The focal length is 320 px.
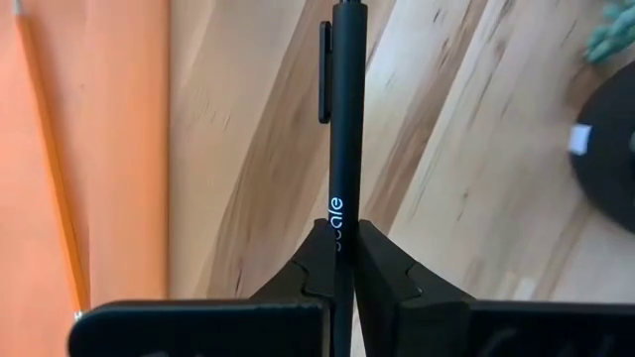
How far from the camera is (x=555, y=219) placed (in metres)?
0.18

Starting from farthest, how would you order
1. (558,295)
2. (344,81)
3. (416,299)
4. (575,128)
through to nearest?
(558,295) → (575,128) → (344,81) → (416,299)

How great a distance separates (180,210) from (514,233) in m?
0.19

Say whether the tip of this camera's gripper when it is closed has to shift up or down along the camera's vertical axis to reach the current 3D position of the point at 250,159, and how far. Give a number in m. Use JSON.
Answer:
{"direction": "up", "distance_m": 0.031}

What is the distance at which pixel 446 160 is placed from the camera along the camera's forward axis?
17.6 centimetres

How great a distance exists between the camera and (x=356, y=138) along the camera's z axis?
0.09 m

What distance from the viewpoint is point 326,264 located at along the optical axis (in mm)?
74

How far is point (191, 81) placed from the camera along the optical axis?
0.568 ft

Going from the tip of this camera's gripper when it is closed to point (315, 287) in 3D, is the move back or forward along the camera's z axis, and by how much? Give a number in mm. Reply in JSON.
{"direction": "back", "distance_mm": 46}

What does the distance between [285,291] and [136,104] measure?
0.16 m

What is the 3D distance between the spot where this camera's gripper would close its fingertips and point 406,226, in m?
0.08

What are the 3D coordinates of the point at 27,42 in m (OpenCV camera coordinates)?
(-0.157, -0.075, 0.171)

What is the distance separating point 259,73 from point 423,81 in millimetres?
88

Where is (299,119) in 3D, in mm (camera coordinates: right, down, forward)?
(-11, -34, 175)

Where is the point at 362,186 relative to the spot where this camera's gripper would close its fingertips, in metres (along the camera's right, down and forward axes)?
(0.014, -0.016, 0.069)

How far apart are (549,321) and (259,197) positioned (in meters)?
0.16

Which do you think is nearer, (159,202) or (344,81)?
(344,81)

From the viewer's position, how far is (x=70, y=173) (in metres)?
0.18

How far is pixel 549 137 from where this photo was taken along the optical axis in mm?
174

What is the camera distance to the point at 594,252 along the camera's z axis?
180 mm

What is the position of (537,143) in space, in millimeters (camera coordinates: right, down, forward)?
(119, -21, 174)

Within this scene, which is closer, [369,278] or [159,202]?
[369,278]

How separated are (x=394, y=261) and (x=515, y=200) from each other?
13.9cm

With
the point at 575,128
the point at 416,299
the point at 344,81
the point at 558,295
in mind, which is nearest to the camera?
the point at 416,299

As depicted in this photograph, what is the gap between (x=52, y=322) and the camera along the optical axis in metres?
0.19

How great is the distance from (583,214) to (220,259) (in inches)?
8.10

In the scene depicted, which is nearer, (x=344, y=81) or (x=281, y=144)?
(x=344, y=81)
